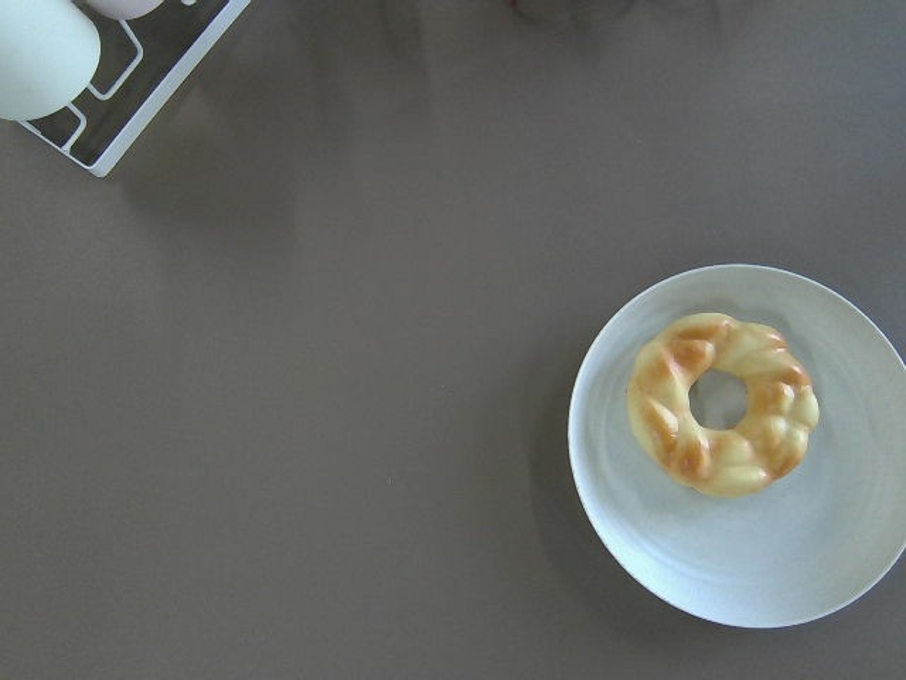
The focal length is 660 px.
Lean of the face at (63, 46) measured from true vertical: 21 degrees
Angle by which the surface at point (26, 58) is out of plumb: 21 degrees
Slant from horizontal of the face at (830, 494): 12 degrees
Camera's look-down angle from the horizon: 79 degrees
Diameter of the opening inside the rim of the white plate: 7.5 inches
